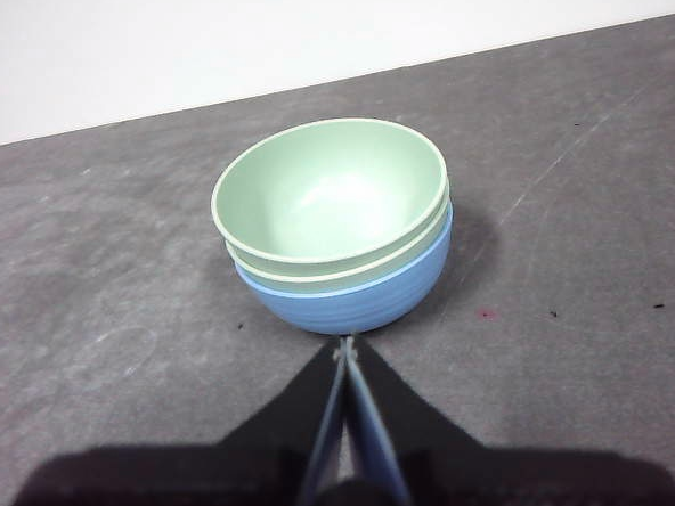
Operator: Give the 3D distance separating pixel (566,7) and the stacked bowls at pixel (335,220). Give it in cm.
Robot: ~48.3 centimeters.
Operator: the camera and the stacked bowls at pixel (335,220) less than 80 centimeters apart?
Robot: Yes.
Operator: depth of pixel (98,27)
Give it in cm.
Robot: ~74.9 centimeters.
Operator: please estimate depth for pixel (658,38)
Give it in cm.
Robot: ~58.4 centimeters.
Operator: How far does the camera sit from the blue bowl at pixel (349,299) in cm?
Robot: ~26.5 centimeters.
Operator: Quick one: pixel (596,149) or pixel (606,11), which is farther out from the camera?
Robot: Pixel (606,11).
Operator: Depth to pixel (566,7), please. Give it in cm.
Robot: ~64.3 centimeters.
